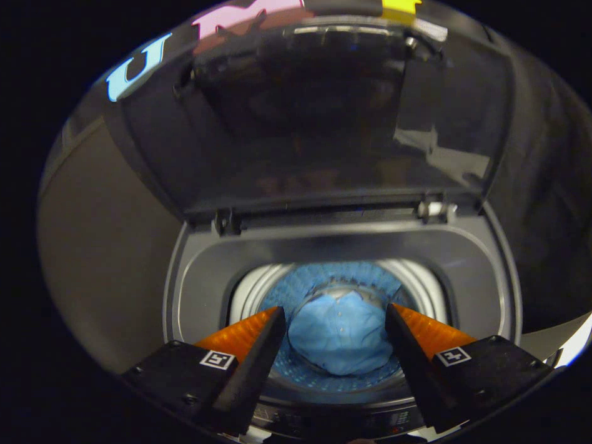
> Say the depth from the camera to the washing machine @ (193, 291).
Approx. 200 millimeters.
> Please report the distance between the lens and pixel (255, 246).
Approx. 225 millimeters.
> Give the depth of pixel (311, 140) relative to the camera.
Approx. 169 millimeters.
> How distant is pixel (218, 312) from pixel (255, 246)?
Approx. 116 millimeters.
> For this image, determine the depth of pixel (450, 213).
Approx. 163 millimeters.
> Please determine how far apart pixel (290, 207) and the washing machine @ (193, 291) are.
Approx. 162 millimeters.
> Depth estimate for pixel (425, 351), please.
Approx. 64 millimeters.
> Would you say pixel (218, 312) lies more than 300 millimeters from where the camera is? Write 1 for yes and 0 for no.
0
